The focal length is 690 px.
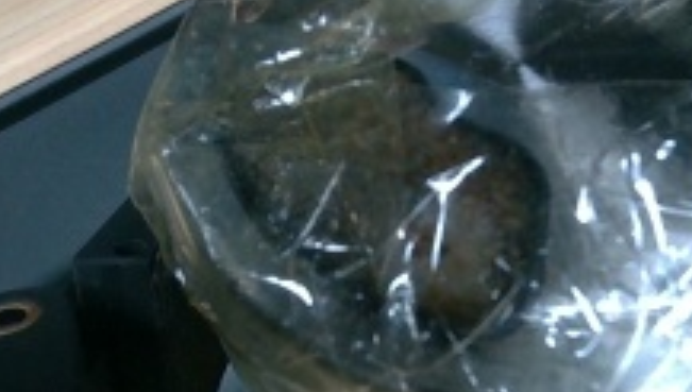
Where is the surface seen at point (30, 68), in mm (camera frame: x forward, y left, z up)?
(258, 113, 46)

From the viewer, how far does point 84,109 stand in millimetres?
242

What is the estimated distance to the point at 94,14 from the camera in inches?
10.69

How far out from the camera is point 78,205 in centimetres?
22.2

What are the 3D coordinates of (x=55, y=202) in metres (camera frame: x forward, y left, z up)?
(0.224, 0.090, -0.002)

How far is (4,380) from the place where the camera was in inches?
2.71

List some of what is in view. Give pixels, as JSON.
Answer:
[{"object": "film-covered jar", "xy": [499, 189]}]

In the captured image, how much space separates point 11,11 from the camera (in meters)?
0.277

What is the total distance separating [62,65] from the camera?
25.1 cm

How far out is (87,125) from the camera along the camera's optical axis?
23.8 centimetres

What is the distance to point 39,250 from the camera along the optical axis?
0.706 ft
